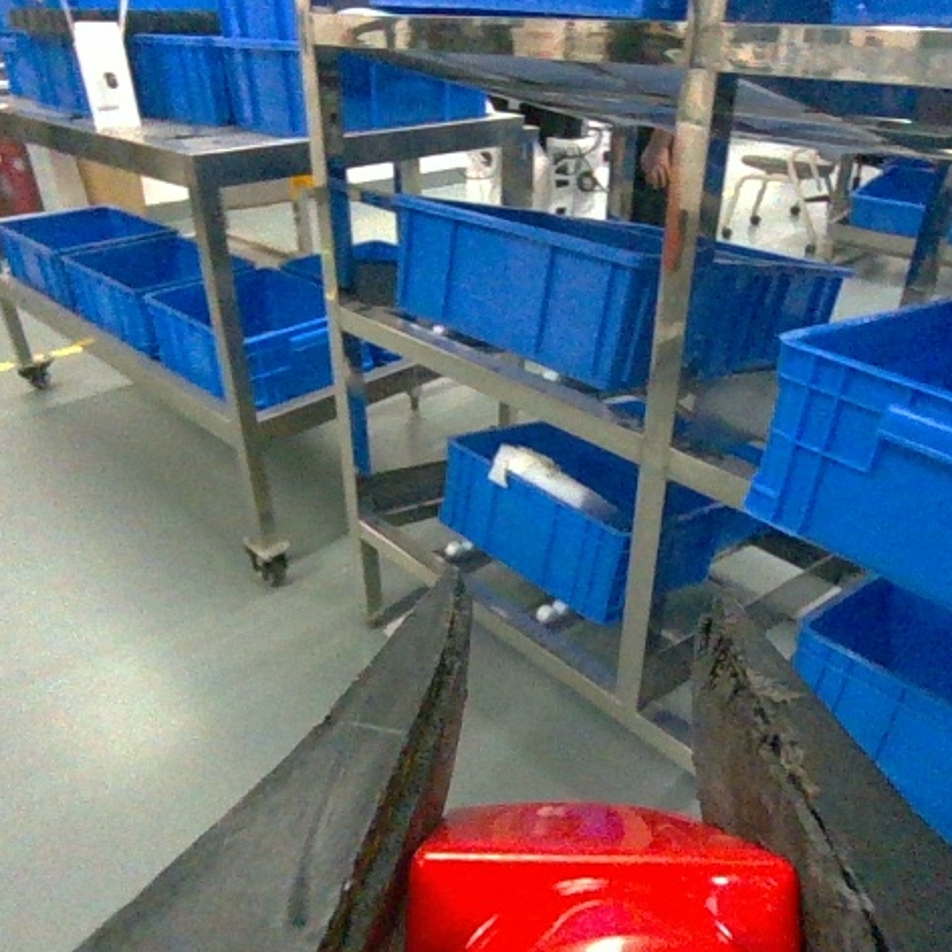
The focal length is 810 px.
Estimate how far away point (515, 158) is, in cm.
182.7
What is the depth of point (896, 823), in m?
0.066
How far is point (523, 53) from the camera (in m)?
0.861
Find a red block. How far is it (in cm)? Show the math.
Position in the image: (604, 882)
Endpoints: (408, 876), (795, 876)
Size in the image = 795 − 408 = 387 px
Physical size ≈ 3.3 cm
Distance from the camera = focal length × physical size / size in the image = 810 × 3.3 / 387 = 6.9 cm
